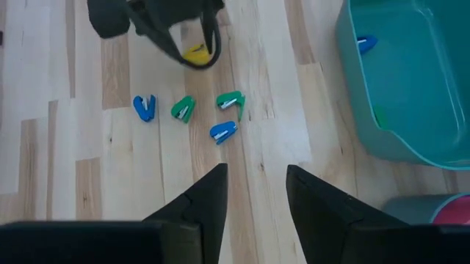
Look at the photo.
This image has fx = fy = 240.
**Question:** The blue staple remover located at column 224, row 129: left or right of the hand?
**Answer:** Going by the photo, left.

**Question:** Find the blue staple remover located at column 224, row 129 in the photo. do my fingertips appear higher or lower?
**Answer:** The fingertips are lower in the photo.

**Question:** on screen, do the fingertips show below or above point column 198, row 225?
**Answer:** In the shot, the fingertips are above point column 198, row 225.

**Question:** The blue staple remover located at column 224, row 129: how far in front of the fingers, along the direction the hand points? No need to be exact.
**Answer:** Still 9 inches.

